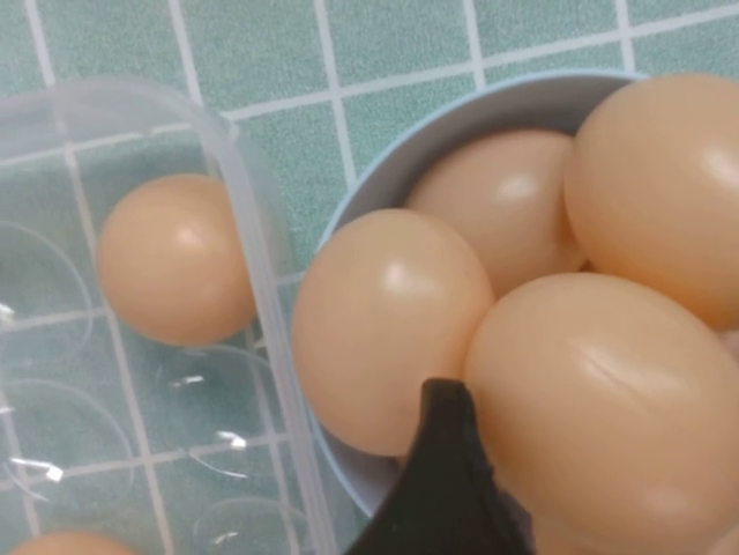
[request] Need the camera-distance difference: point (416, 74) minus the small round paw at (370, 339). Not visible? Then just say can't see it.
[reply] can't see it
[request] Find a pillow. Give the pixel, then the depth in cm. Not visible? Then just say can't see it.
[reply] can't see it
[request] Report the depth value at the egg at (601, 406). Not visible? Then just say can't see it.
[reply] 11.3 centimetres
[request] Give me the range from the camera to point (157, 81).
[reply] 21.7 centimetres
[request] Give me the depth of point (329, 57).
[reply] 21.0 centimetres
